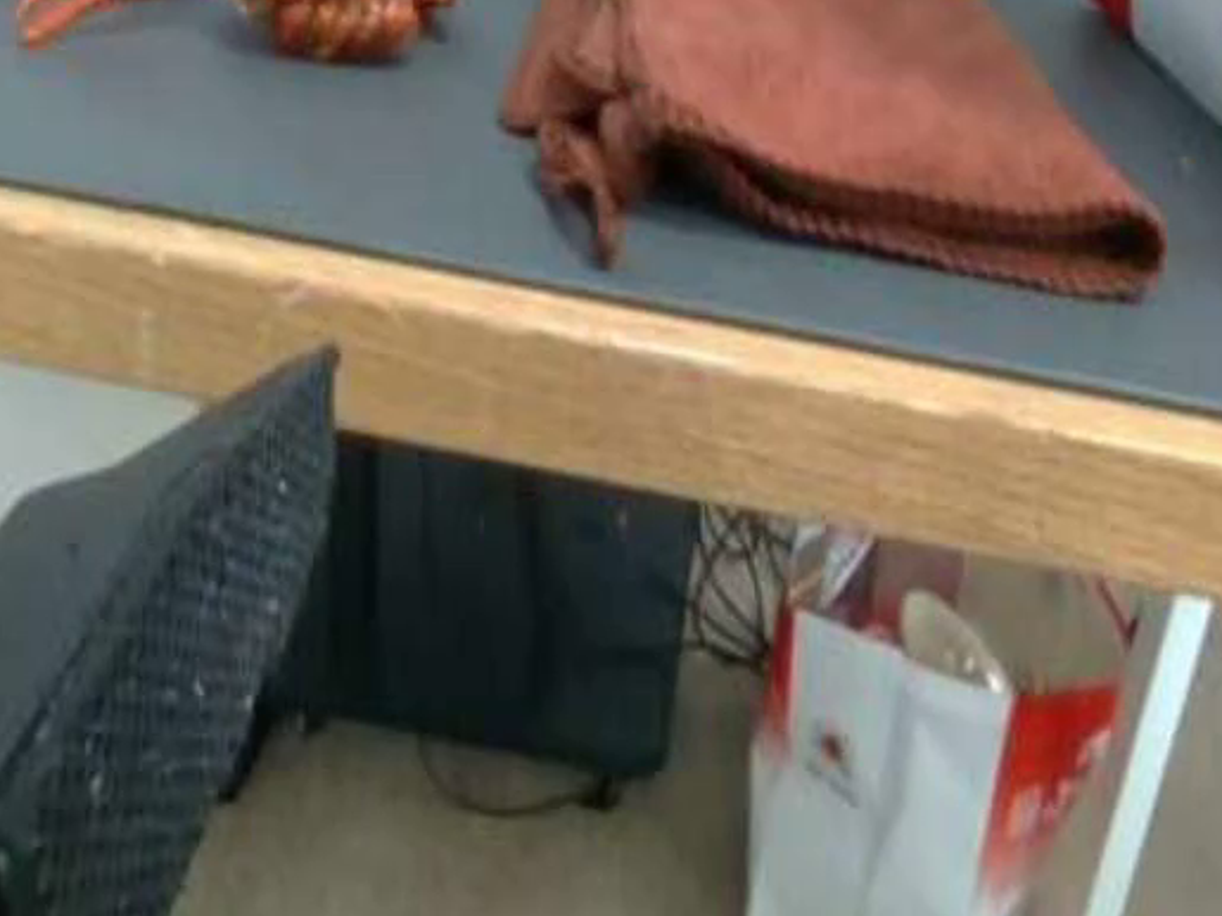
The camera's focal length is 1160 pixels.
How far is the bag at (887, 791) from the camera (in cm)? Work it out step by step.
True size ≈ 26.3 cm
Edge pixels: (751, 764), (1058, 826)
Size in the image = sqrt((1058 - 751)^2 + (826 - 764)^2) = 313 px
Depth = focal length * true size / size in the image = 1160 * 26.3 / 313 = 97.5 cm
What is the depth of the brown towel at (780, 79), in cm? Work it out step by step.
True size ≈ 13.9 cm
Edge pixels: (521, 62), (1053, 98)
Size in the image = sqrt((1053 - 521)^2 + (98 - 62)^2) = 533 px
Depth = focal length * true size / size in the image = 1160 * 13.9 / 533 = 30.3 cm
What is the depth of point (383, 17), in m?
0.286
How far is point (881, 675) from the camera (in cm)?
95.0
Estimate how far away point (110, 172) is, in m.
0.221
